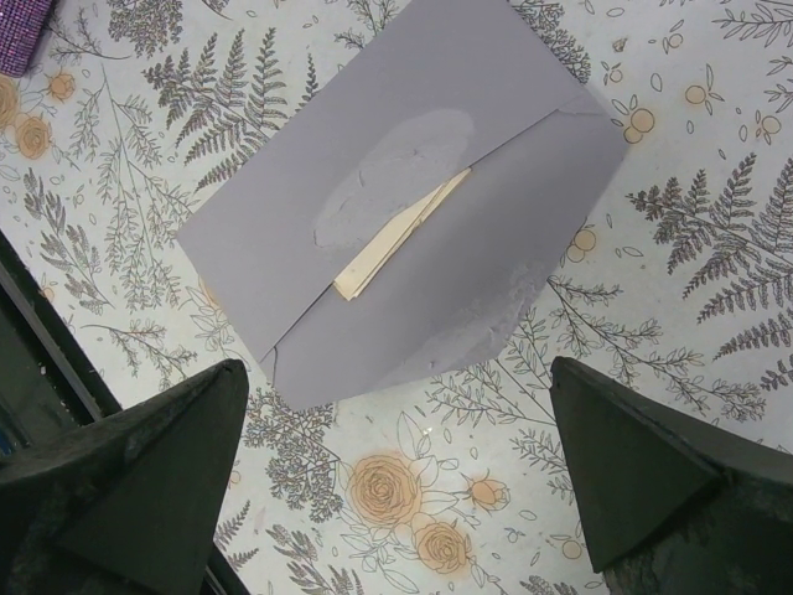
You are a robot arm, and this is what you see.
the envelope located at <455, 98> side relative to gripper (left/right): right
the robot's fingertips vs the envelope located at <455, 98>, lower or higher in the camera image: lower
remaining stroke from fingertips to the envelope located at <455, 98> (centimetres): 16.7
